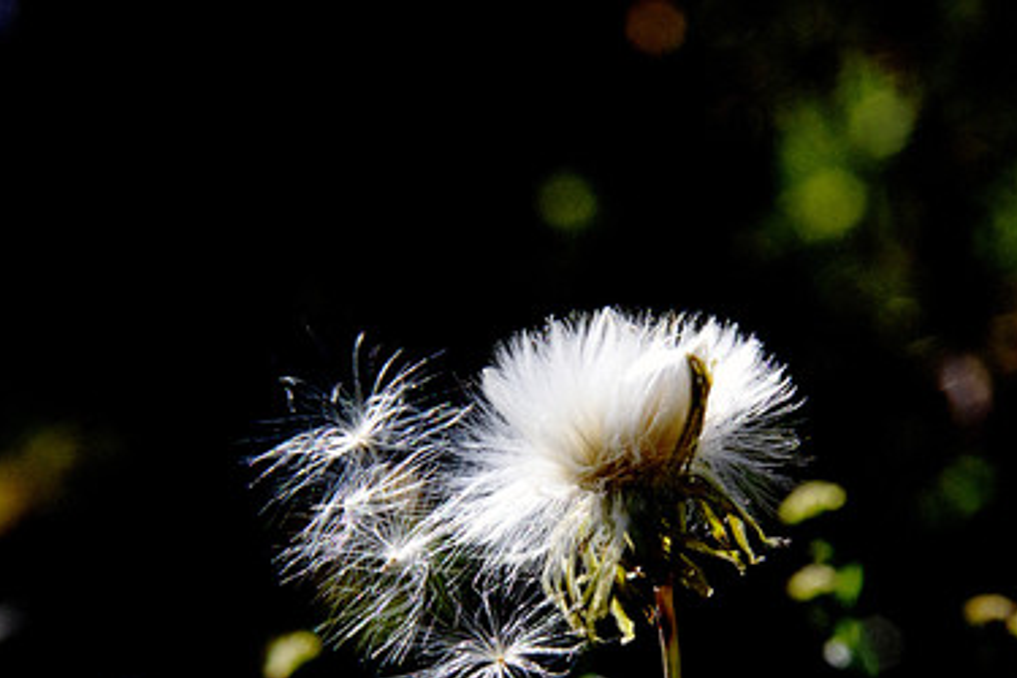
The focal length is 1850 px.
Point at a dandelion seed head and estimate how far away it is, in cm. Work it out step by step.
Pixel: (619, 451)
Edges: (443, 519), (787, 381)
Span in the image = √((787 - 443)² + (519 - 381)²) = 371 px
Physical span ≈ 2.8 cm
Depth = focal length × physical span / span in the image = 1850 × 2.8 / 371 = 14.0 cm
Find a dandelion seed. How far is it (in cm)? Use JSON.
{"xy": [486, 671], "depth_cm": 14.9}
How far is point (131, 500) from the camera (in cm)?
21.1
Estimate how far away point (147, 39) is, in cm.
21.5
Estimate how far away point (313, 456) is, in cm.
15.5
